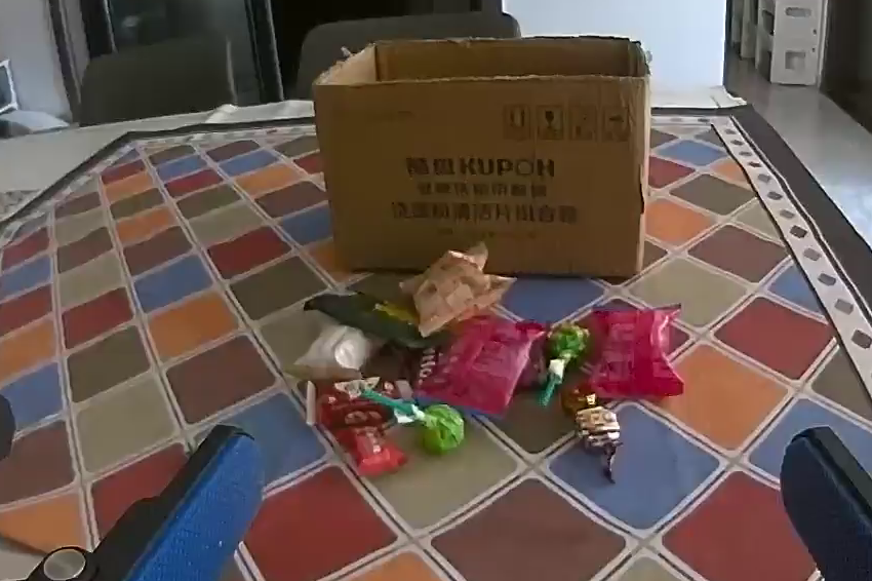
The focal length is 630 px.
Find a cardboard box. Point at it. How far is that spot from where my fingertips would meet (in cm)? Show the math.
Where the fingertips would meet: at (527, 415), depth ≈ 12.9 cm
Cardboard box: at (447, 144), depth ≈ 42.2 cm
Ahead = object depth − fingertip depth = 42.2 − 12.9 = 29.3 cm
Right of the fingertips ≈ -5.2 cm
Down from the fingertips ≈ -10.2 cm
Distance = √(ahead² + right² + down²) = √(29.3² + (-5.2)² + (-10.2)²) = 31.5 cm
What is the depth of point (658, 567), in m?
0.249
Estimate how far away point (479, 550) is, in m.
0.265
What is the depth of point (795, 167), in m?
0.635
